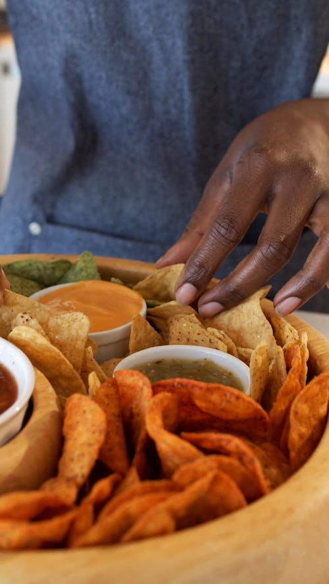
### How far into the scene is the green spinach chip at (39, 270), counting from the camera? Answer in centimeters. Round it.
80 cm

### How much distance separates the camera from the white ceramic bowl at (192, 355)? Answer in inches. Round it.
27 in

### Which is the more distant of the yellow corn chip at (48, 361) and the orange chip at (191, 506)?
the yellow corn chip

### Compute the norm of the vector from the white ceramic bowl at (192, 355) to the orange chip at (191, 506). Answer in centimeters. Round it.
18 cm

